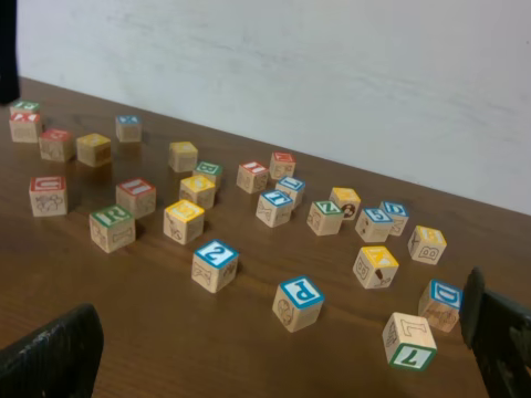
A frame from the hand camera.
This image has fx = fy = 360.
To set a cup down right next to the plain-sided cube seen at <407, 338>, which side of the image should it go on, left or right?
right
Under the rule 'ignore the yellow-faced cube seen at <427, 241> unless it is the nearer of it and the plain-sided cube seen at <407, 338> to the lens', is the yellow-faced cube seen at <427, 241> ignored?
yes
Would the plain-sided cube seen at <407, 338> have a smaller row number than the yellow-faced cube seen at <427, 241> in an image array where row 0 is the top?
no
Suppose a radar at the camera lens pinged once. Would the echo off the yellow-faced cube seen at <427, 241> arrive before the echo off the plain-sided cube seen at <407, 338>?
no
